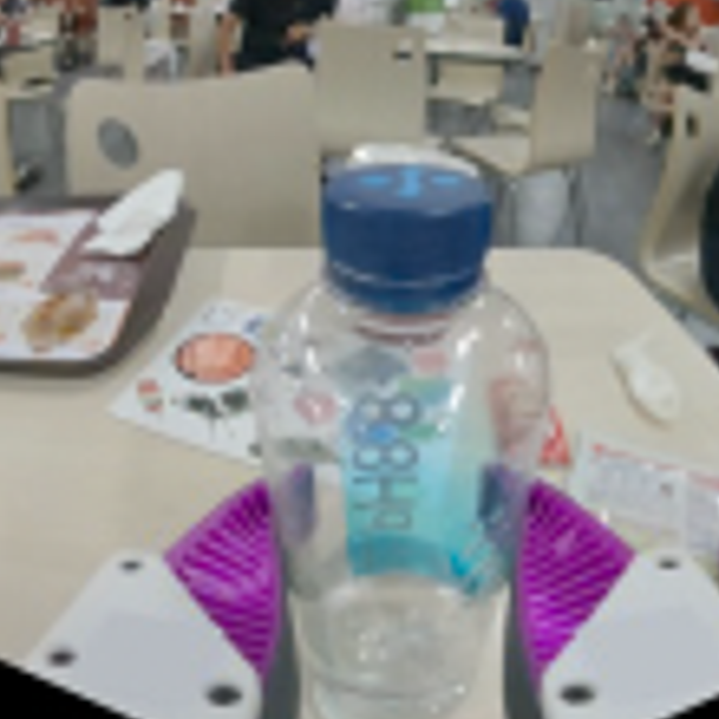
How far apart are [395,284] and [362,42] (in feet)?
5.414

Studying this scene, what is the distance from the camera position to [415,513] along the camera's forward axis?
98mm

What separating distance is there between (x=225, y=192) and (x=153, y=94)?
0.543ft

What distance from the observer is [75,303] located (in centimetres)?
42.1

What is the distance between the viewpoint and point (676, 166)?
1.089 metres

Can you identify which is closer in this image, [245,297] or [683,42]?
[245,297]

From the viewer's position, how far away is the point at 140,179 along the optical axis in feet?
2.226

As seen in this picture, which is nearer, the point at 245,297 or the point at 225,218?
the point at 245,297

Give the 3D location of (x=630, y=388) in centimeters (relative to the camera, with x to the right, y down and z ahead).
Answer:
(19.5, 2.7, 38.3)

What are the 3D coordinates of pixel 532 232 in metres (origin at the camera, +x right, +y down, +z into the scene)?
(0.773, -0.556, 2.424)

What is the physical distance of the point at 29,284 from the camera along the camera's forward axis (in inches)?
17.19

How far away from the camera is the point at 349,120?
5.242ft

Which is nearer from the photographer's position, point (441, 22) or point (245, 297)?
point (245, 297)

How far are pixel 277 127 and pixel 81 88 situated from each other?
0.899ft

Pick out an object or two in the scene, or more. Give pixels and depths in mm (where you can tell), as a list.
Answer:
- clear cup [715,519]
- pale table [650,447]: 337 mm
- clear water bottle [408,447]

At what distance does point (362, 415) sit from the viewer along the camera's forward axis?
0.091m

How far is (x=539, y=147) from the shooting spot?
1.639 metres

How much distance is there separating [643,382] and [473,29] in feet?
8.525
